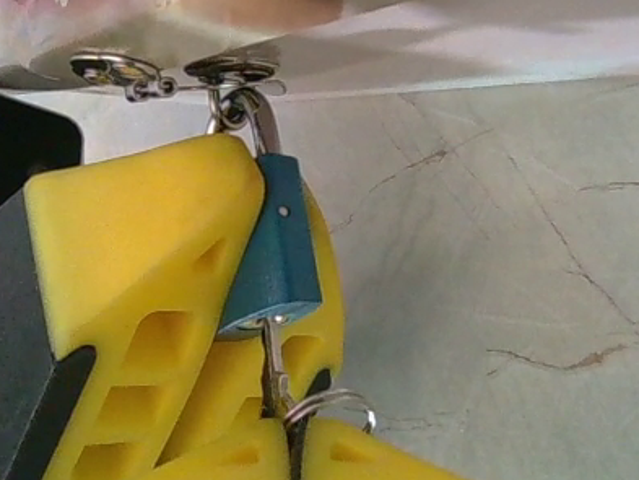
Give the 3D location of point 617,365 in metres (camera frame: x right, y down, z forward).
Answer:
(0.052, 0.022, 0.115)

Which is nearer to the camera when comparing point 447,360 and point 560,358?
point 560,358

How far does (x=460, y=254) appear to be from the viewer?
0.468ft

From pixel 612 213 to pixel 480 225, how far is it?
2.9 centimetres

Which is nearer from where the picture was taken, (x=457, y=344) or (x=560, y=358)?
(x=560, y=358)

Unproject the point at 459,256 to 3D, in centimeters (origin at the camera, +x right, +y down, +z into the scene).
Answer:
(3.1, 0.3, 14.3)

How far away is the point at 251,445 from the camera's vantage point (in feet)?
0.271

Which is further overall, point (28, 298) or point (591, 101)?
point (591, 101)

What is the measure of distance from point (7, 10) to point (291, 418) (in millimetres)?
96

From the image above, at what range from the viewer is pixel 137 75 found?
0.100 m

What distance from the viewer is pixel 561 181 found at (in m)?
0.122

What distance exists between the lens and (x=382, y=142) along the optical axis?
16.2 centimetres

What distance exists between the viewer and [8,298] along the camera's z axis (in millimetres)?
97

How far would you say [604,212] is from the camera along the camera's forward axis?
4.57 inches

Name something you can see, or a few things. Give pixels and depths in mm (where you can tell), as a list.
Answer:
- key (278, 363): 100 mm
- small blue padlock (277, 254): 93 mm
- hasp rings (230, 72)

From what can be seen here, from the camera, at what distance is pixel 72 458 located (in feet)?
0.307

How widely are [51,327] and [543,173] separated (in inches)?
3.64
